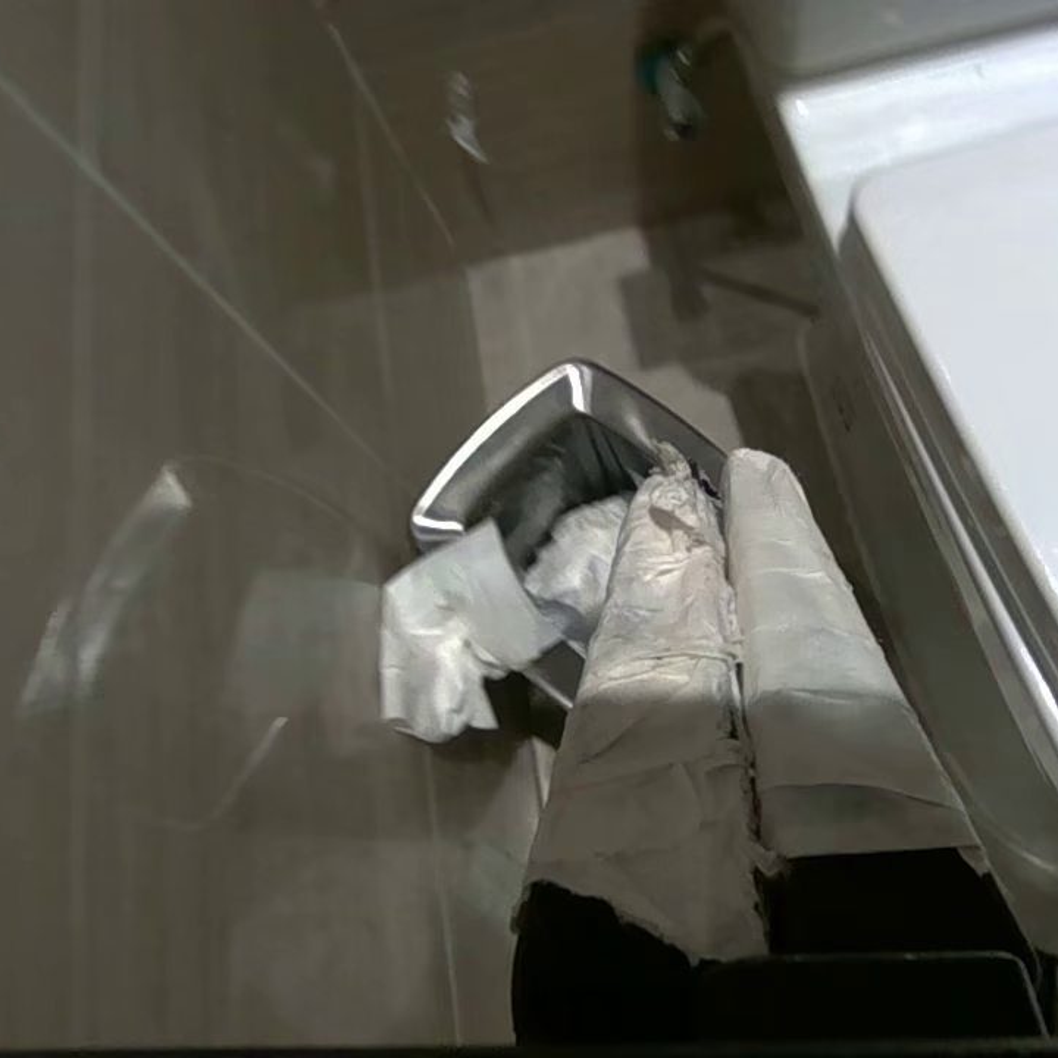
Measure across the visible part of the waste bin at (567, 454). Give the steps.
Actual size ≈ 17.8 cm
Endpoints: (410, 524), (667, 411)
Size in the image = √((667 - 410)² + (524 - 411)²) = 281 px
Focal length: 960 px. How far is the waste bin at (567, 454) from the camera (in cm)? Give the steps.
Depth = focal length · actual size / size in the image = 960 · 17.8 / 281 = 60.8 cm
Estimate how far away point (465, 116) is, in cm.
82.6
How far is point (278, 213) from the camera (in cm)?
53.3
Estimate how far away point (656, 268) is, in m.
1.000
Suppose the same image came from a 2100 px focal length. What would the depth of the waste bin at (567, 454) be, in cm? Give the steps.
Depth = focal length · actual size / size in the image = 2100 · 17.8 / 281 = 133.0 cm
